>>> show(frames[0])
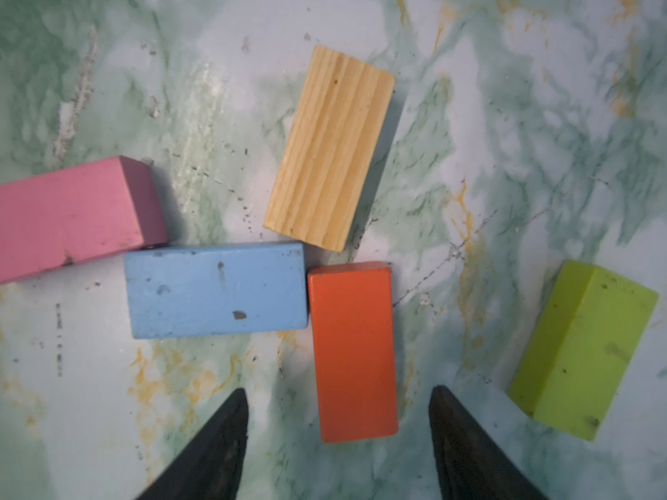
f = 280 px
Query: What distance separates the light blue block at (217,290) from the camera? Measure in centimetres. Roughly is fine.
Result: The light blue block at (217,290) sits about 10 cm away.
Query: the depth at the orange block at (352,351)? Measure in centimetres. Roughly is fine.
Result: The depth is 10 cm.
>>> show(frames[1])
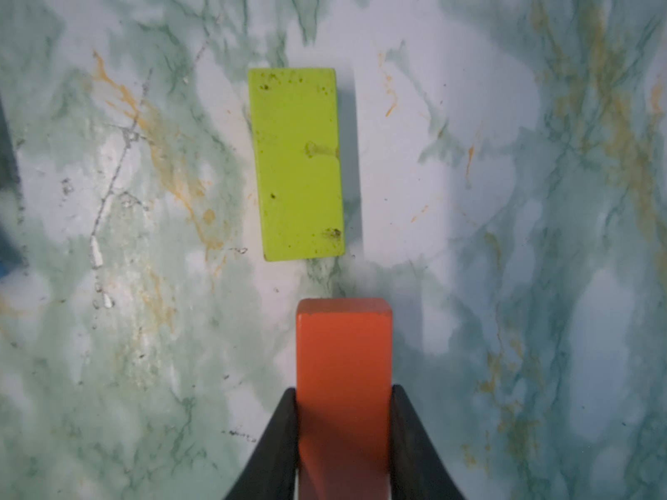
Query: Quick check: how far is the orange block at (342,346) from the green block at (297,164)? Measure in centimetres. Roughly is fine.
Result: roughly 6 cm
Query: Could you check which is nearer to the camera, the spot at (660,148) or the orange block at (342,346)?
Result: The orange block at (342,346), it seems.
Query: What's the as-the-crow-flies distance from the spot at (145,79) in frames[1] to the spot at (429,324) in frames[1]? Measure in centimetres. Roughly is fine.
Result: Estimated: 14 cm.
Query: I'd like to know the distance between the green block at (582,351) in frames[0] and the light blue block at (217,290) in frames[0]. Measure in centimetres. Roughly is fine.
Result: That's roughly 14 cm.
